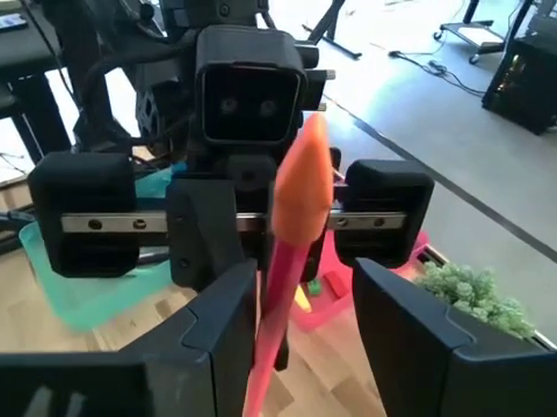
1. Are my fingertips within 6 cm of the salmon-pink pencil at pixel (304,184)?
Yes.
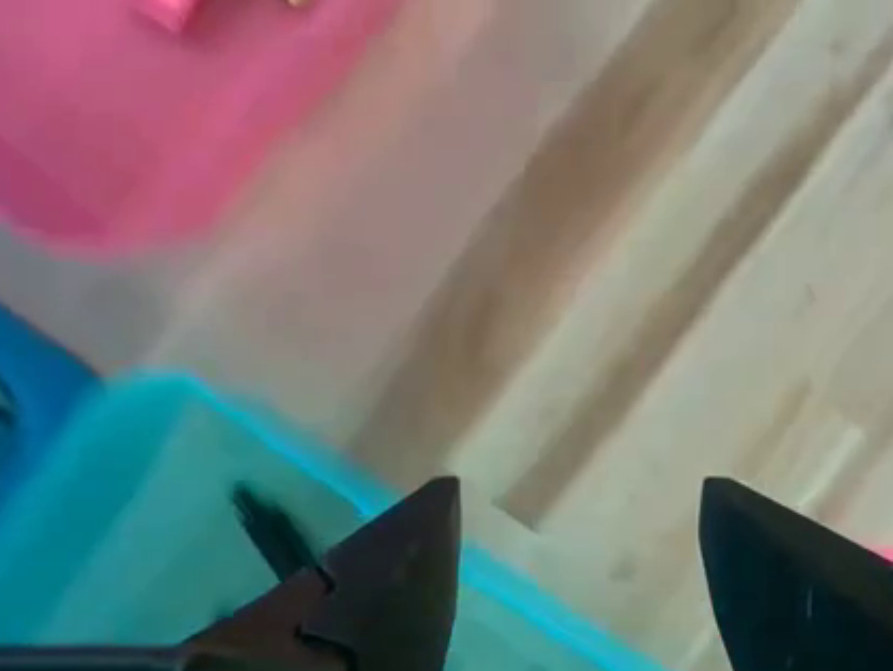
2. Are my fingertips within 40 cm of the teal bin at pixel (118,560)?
Yes.
